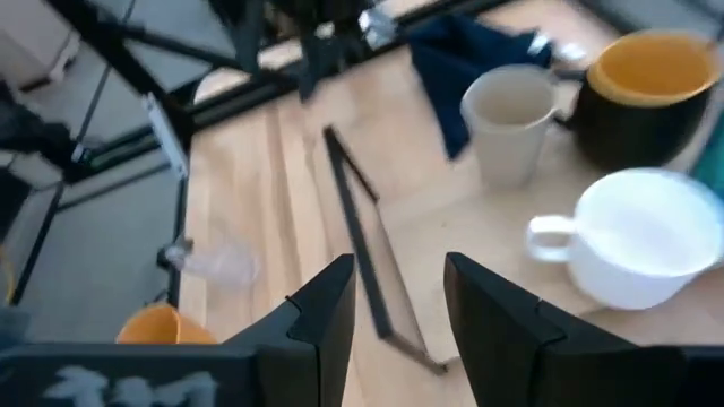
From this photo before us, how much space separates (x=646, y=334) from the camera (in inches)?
12.81

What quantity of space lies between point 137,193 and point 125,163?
153.1cm

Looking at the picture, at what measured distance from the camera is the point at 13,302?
1.844 metres

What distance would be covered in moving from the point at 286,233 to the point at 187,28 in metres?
3.083

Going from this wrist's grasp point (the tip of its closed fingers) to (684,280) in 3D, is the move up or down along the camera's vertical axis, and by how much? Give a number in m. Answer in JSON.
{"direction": "down", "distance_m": 0.033}

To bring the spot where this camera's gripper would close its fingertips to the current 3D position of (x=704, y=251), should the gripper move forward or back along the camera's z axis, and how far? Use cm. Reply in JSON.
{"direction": "forward", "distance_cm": 12.8}

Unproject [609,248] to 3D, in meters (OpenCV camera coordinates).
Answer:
(0.173, 0.030, 0.255)

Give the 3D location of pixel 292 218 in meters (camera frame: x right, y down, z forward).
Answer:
(-0.102, 0.019, 0.528)

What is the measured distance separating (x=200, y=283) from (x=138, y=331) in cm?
13.2

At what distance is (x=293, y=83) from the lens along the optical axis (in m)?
0.676

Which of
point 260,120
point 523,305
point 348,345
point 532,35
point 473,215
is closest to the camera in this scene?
point 523,305

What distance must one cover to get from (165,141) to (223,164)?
111 mm

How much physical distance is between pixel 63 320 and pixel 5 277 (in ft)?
2.058

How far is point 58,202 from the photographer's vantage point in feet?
7.341

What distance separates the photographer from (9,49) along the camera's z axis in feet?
9.532

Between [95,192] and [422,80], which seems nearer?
[422,80]

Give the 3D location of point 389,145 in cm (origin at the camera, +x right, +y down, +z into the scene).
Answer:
(4.0, -9.1, 54.9)

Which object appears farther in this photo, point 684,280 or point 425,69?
point 425,69

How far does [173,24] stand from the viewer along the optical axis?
3.042 metres

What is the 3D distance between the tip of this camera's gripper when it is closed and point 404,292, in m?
0.321

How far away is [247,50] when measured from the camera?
0.311 meters

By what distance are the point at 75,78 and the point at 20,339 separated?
3121 millimetres

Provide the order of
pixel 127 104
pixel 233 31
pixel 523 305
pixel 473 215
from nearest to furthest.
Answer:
pixel 523 305, pixel 233 31, pixel 473 215, pixel 127 104

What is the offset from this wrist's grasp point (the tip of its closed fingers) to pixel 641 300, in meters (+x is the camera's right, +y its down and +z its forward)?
(0.199, 0.052, 0.162)

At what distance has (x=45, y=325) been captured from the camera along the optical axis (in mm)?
1701

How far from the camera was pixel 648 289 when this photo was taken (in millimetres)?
255

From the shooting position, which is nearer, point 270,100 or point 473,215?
point 473,215
